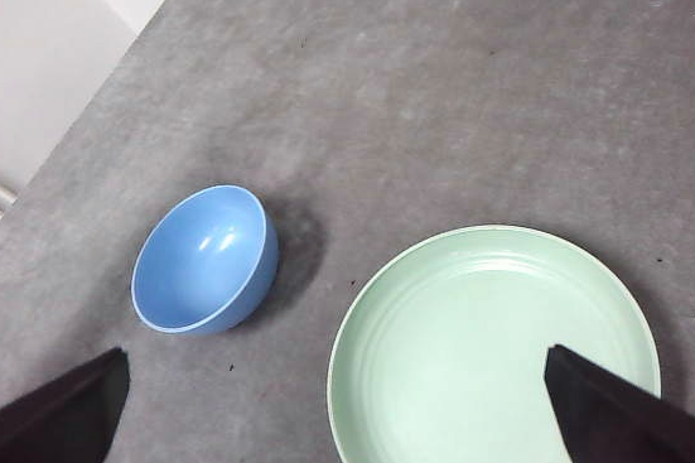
The gripper backs away from the blue bowl located at (204, 270) by moving to the right.
Moving the green plate located at (445, 432) over to the blue bowl located at (204, 270) requires a horizontal shift in the frame to the left.
the green plate located at (445, 432) is the destination; in depth from the camera, the blue bowl located at (204, 270) goes closer
the on-screen vertical direction for getting the blue bowl located at (204, 270) to the green plate located at (445, 432) is down
